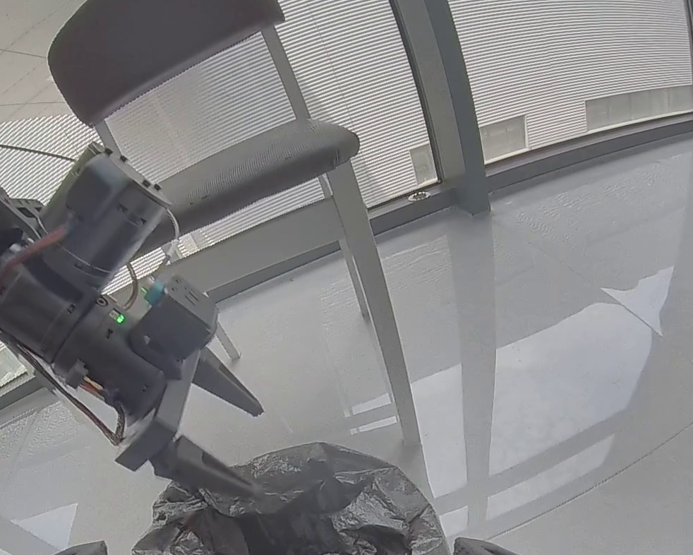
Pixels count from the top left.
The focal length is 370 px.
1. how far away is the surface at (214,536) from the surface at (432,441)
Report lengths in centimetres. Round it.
38cm
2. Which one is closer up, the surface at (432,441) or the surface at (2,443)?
the surface at (432,441)
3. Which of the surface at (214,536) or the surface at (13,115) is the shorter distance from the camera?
the surface at (214,536)
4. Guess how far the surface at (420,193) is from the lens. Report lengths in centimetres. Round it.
118cm
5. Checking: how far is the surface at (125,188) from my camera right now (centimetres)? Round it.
16cm
